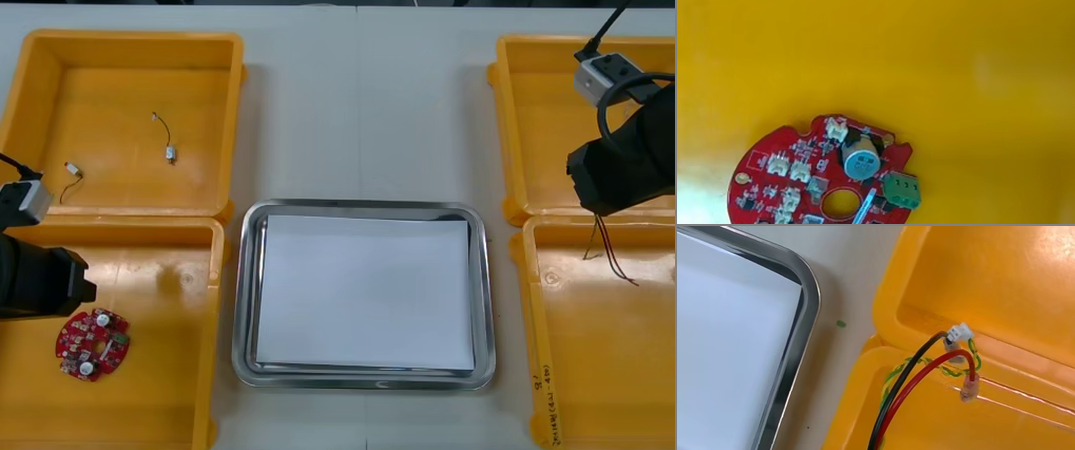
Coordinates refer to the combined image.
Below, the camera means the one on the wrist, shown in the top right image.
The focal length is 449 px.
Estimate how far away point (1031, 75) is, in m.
0.213
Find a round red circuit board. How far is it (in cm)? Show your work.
Pixel: (828, 207)
Endpoints: (729, 217), (902, 169)
Span in the image = sqrt((902 - 729)^2 + (217 - 169)^2) = 180 px
Actual span: about 8.6 cm
Depth = focal length * actual span / span in the image = 449 * 8.6 / 180 = 21.5 cm
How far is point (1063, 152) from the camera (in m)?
0.230
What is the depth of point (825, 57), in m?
0.203
